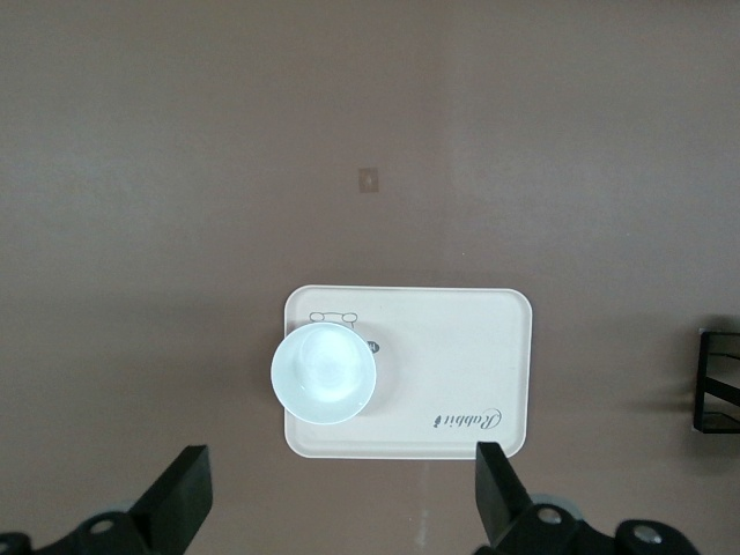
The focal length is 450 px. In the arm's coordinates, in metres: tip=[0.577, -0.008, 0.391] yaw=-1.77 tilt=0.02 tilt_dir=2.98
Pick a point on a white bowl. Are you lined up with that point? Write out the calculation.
White bowl: at (322, 372)
Going straight down, the gripper lands at: (365, 299)
Offset right in the image ≈ -0.056 m
Offset up in the image ≈ -0.087 m
Image right, in the arm's axes = (cos(yaw), sin(yaw)) = (cos(-1.77), sin(-1.77)) = (-0.198, -0.980)
Image up, in the arm's axes = (-sin(yaw), cos(yaw)) = (0.980, -0.198)
Move = offset right * image right + offset up * image up = -0.056 * (-0.198, -0.980) + (-0.087) * (0.980, -0.198) = (-0.074, 0.072) m
Target = tip + move = (0.577, -0.008) + (-0.074, 0.072) = (0.503, 0.064) m
Length of the move = sqrt((-0.074)^2 + 0.072^2) = 0.103 m
Lined up (within 0.02 m)? 0.103 >= 0.02, so no
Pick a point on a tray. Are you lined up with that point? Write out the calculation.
Tray: at (451, 347)
Going straight down, the gripper lands at: (365, 299)
Offset right in the image ≈ 0.107 m
Offset up in the image ≈ -0.063 m
Image right, in the arm's axes = (cos(yaw), sin(yaw)) = (cos(-1.77), sin(-1.77)) = (-0.198, -0.980)
Image up, in the arm's axes = (-sin(yaw), cos(yaw)) = (0.980, -0.198)
Move = offset right * image right + offset up * image up = 0.107 * (-0.198, -0.980) + (-0.063) * (0.980, -0.198) = (-0.083, -0.092) m
Target = tip + move = (0.577, -0.008) + (-0.083, -0.092) = (0.494, -0.100) m
Length of the move = sqrt((-0.083)^2 + (-0.092)^2) = 0.124 m
Lined up (within 0.02 m)? 0.124 >= 0.02, so no
